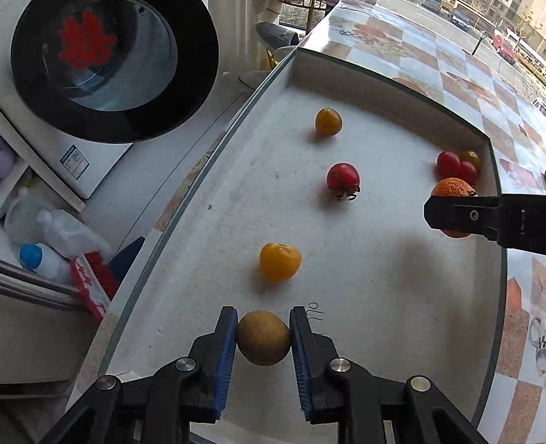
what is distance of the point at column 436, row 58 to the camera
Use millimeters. 319 millimeters.
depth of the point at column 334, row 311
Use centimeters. 14.3 centimeters.
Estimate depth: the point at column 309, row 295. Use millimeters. 146 millimeters.
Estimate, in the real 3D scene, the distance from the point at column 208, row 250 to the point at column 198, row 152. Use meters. 0.813 meters.
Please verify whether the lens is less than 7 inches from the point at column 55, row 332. Nope.
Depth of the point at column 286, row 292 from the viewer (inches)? 5.8 inches.
